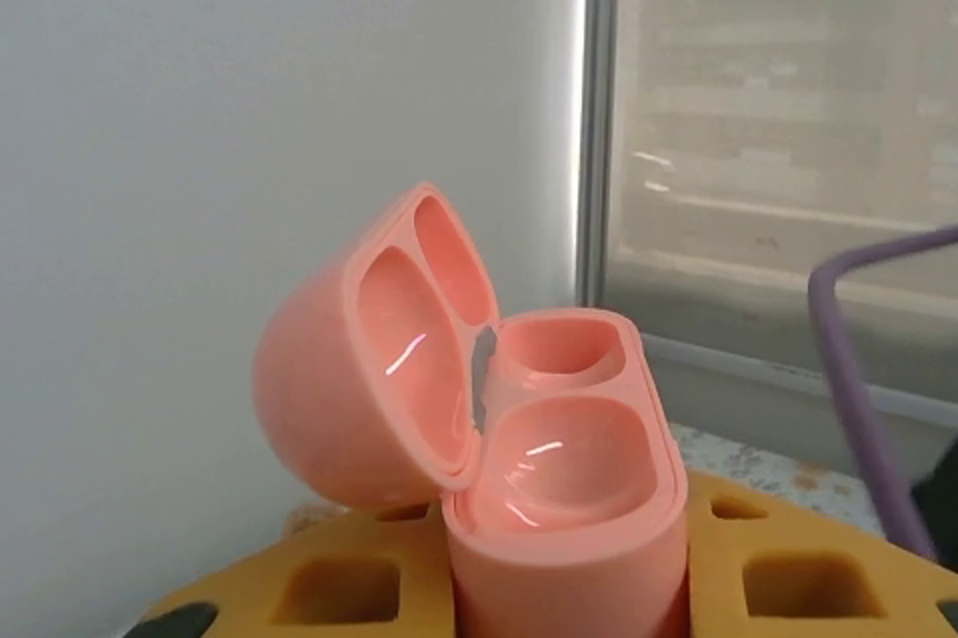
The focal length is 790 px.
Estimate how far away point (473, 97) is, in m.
0.869
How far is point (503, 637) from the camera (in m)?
0.062
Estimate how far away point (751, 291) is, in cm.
99.1
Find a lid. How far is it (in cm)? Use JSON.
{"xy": [361, 367], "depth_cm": 5.8}
